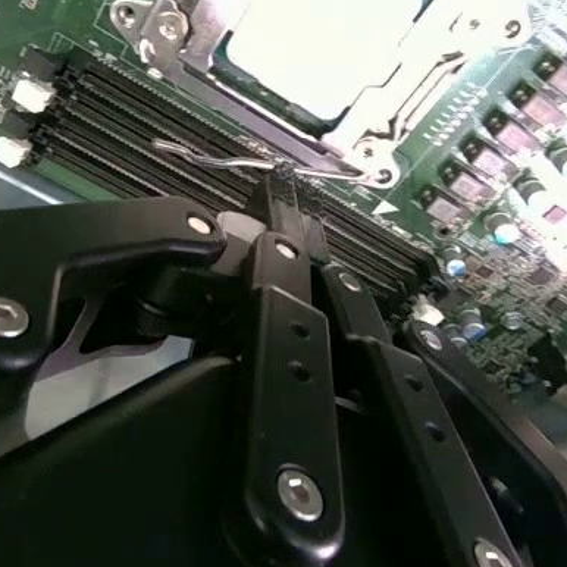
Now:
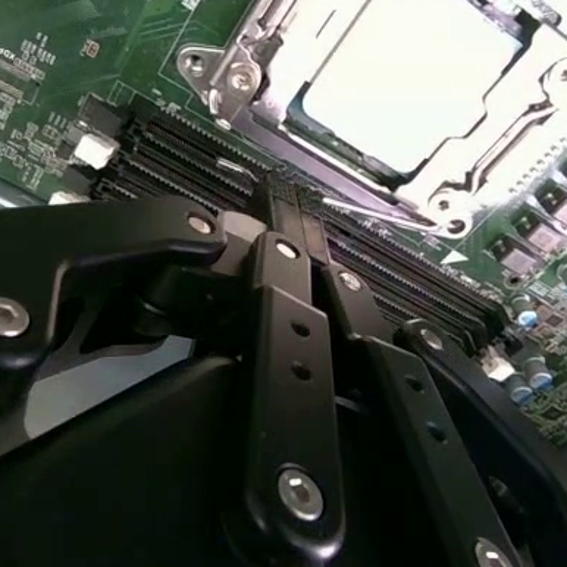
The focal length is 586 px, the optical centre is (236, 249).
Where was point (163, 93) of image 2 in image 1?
[100, 44]
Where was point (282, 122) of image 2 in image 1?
[210, 71]
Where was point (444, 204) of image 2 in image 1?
[368, 153]
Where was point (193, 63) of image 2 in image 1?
[125, 15]
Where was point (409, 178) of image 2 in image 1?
[332, 126]
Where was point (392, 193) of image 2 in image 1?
[319, 141]
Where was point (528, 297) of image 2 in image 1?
[458, 248]
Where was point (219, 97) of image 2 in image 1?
[151, 48]
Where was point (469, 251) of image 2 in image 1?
[398, 202]
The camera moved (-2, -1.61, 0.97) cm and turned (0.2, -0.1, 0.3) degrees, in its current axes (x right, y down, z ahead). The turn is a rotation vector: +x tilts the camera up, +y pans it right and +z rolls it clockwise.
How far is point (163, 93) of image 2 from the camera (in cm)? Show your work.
Same point in image 1: (100, 44)
Lens distortion: small
Corrected for the turn = (100, 44) rotated by (-0.2, 0.1, -0.3) degrees = (100, 47)
Shift in x = 100 - 163 = -63 px
Pixels from centre = 100 - 236 = -136 px
Depth = (focal length * move right - pixels from centre * move ahead) / shift = (586 * (-2) - (-136) * 0.97) / (-63) = (-1172 - (-131.92)) / (-63) = -1040.08 / (-63) = 16.5 cm
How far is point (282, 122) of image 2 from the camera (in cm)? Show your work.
Same point in image 1: (210, 71)
Lens distortion: small
Corrected for the turn = (210, 71) rotated by (-0.2, 0.1, -0.3) degrees = (210, 73)
Shift in x = 210 - 282 = -72 px
Pixels from centre = 210 - 236 = -26 px
Depth = (focal length * move right - pixels from centre * move ahead) / shift = (586 * (-2) - (-26) * 0.97) / (-72) = (-1172 - (-25.22)) / (-72) = -1146.78 / (-72) = 15.9 cm
